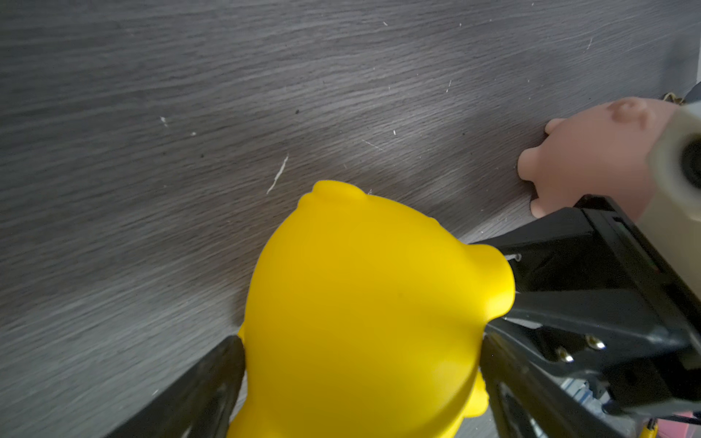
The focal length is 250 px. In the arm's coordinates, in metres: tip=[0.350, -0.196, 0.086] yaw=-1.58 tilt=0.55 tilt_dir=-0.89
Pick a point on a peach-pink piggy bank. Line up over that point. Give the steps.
Peach-pink piggy bank: at (590, 156)
Spot straight below the gripper: (357, 349)
Offset right in the picture ≈ 0.193 m
Offset up in the picture ≈ 0.076 m
Picture right, in the arm's axes = (cos(yaw), sin(yaw)) = (cos(-1.58), sin(-1.58)) = (-0.009, -1.000)
Picture up, in the arm's axes = (-sin(yaw), cos(yaw)) = (1.000, -0.009)
Move = offset right × picture right + offset up × picture up = 0.193 × (-0.009, -1.000) + 0.076 × (1.000, -0.009) = (0.074, -0.194) m
New position = tip + move = (0.350, -0.196) + (0.074, -0.194) = (0.424, -0.390) m
Distance to move = √(0.074² + (-0.194)²) = 0.208 m
Lined up before moving (within 0.02 m)? 0.208 ≥ 0.02, so no
